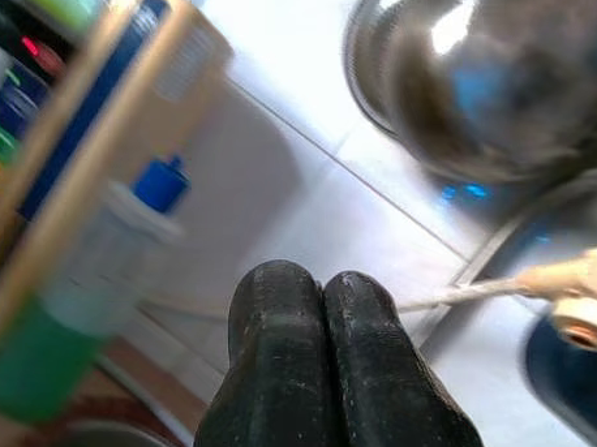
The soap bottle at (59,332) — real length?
around 20.6 cm
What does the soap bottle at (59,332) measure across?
About 5.6 cm across.
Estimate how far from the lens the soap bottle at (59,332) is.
It's roughly 33.6 cm from the lens.
